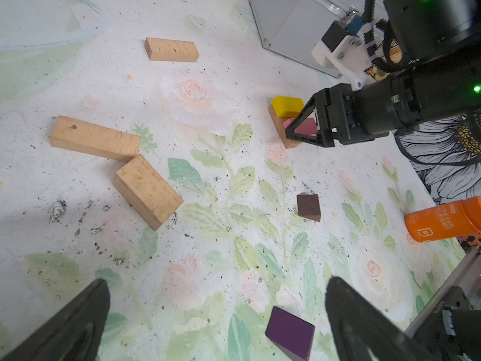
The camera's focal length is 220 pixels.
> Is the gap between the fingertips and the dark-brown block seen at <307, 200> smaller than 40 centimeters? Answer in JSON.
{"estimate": true}
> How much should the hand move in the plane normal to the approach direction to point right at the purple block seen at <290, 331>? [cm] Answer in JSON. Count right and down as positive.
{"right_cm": 7.2, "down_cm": 14.9}
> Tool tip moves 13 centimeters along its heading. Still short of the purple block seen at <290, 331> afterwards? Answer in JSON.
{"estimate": false}
